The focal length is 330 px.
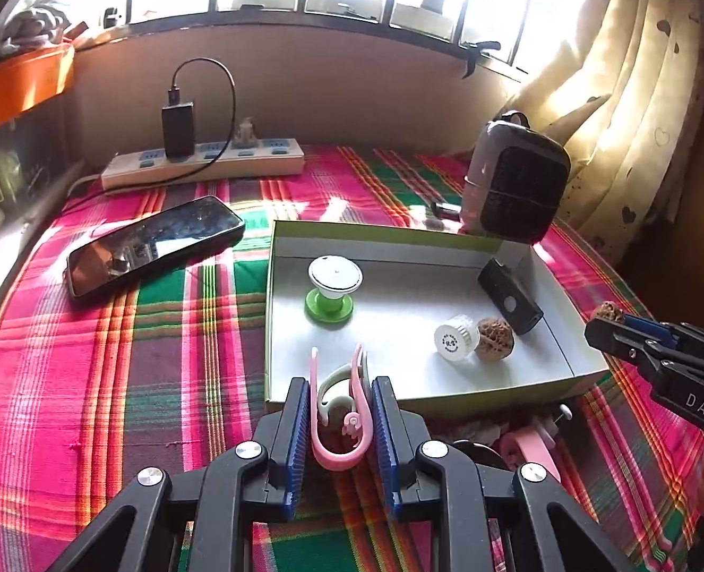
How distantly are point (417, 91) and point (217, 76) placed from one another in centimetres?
33.0

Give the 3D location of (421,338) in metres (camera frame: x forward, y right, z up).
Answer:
(0.221, 0.048, -0.036)

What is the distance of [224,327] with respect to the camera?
20.1cm

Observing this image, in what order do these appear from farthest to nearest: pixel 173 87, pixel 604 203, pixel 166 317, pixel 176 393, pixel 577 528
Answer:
pixel 604 203
pixel 173 87
pixel 166 317
pixel 176 393
pixel 577 528

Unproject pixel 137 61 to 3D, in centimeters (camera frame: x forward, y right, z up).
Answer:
(33.2, -32.3, 35.4)

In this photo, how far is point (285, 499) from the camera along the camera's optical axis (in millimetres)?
63

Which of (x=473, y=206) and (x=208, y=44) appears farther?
(x=208, y=44)

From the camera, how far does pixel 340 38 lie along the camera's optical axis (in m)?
0.41

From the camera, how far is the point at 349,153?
47.6cm

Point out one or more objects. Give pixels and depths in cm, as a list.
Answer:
- shallow green-sided box (445, 398): 15.1 cm
- phone (153, 251): 22.7 cm
- power strip (259, 163): 35.8 cm

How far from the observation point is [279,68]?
419 millimetres

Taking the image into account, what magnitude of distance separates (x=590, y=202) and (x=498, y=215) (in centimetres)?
55.4

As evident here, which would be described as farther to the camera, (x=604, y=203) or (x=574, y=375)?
(x=604, y=203)

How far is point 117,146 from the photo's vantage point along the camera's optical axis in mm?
404

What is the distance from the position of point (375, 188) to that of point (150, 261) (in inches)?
10.78

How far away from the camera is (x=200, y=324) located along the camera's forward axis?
0.20 meters

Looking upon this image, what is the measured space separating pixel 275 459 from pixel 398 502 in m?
0.03

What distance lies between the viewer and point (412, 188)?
41.7 cm
